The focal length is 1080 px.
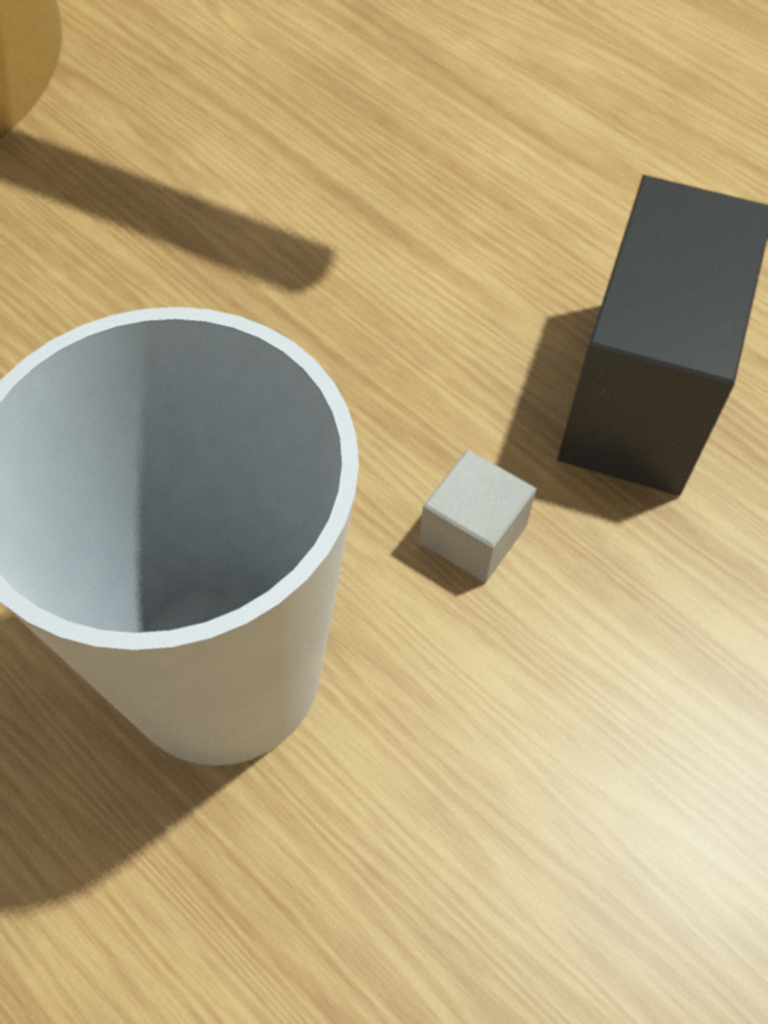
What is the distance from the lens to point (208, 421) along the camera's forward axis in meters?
0.244

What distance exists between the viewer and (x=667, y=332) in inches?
10.97

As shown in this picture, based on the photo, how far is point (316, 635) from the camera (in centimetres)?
23.0

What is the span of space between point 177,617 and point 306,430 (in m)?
0.092

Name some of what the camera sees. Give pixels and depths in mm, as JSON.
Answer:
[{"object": "cup", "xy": [179, 521], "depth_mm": 273}]

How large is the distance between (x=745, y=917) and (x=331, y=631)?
12.6cm

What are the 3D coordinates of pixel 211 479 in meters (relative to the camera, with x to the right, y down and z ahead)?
(-0.042, -0.008, 0.261)

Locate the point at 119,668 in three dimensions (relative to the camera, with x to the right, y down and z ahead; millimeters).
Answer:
(-48, 28, 196)

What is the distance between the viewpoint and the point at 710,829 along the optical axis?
27.2cm

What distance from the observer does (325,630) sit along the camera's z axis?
0.240 meters

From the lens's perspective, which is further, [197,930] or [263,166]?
[263,166]

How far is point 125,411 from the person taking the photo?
0.236 metres

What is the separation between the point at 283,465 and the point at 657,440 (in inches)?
4.47

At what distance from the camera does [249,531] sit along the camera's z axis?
0.276 meters

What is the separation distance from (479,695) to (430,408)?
0.308 ft

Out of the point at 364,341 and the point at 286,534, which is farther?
the point at 364,341

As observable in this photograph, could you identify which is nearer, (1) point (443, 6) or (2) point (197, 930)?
(2) point (197, 930)

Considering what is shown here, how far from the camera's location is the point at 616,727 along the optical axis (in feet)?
0.934
